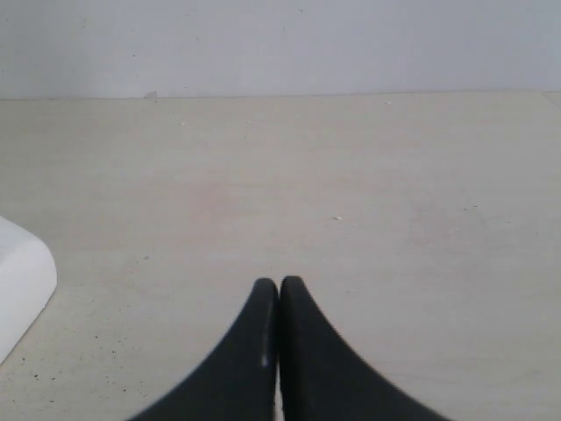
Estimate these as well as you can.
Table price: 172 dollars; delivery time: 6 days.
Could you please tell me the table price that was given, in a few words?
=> 172 dollars
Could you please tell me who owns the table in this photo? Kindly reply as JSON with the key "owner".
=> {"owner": "can't tell from the photo"}
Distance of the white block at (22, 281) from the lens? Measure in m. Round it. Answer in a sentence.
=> The depth at the white block at (22, 281) is 0.31 m.
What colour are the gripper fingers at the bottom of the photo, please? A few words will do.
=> Black
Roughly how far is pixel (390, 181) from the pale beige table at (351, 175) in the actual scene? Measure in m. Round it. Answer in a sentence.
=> From pixel (390, 181) to the pale beige table at (351, 175) it is 0.04 m.
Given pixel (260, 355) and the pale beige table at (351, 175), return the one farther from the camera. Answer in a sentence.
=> Measured from the camera, the farther of pixel (260, 355) and the pale beige table at (351, 175) is the pale beige table at (351, 175).
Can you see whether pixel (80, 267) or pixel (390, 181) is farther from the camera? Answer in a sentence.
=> Given pixel (80, 267) and pixel (390, 181), the farther one from the lens is pixel (390, 181).
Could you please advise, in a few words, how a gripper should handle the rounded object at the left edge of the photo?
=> Grip gently and lift slowly.
